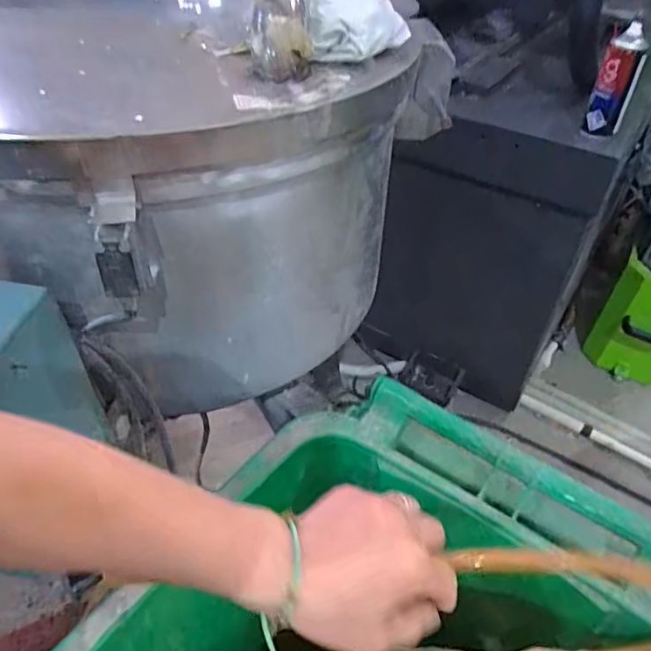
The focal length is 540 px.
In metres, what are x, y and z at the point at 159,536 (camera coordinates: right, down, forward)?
(-0.079, 0.101, 0.262)

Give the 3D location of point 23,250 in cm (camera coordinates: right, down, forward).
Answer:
(-27.5, -6.9, 49.7)

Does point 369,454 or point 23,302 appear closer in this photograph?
point 23,302

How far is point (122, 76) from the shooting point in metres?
0.653

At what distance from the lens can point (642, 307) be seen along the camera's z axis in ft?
4.742

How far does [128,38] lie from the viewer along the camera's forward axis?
1.951 ft

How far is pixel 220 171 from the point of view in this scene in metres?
0.453

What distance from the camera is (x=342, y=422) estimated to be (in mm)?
595

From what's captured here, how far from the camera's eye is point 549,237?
3.777ft

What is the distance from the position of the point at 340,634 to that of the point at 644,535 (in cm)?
33.3

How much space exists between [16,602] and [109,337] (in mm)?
848

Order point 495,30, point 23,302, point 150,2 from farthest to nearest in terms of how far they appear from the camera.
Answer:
1. point 495,30
2. point 150,2
3. point 23,302

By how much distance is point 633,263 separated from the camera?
1.401 metres

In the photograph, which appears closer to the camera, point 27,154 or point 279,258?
point 27,154

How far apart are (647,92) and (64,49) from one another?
1174 millimetres

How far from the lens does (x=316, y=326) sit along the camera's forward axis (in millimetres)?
670

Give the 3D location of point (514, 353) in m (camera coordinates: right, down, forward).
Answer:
(0.479, 0.071, 1.373)

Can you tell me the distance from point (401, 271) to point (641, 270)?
0.629 meters

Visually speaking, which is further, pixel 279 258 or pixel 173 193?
pixel 279 258

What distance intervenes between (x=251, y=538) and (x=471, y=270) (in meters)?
1.095

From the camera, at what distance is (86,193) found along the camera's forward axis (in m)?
0.431

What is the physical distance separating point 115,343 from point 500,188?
0.838 metres

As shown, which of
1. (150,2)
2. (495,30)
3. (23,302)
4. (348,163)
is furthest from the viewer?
(495,30)
